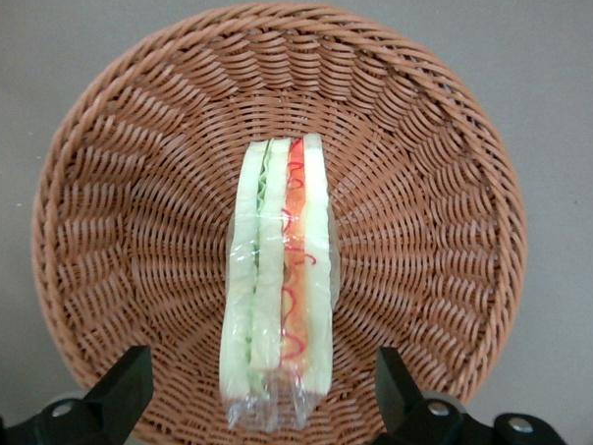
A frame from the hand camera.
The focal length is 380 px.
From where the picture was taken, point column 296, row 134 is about 25.2 centimeters away.
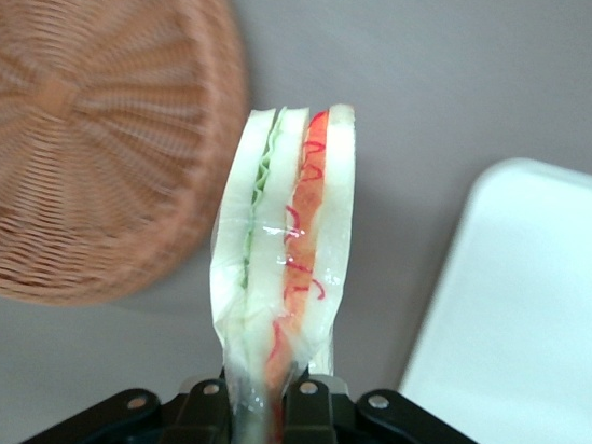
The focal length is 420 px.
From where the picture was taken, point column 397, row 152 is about 30.7 centimeters away.
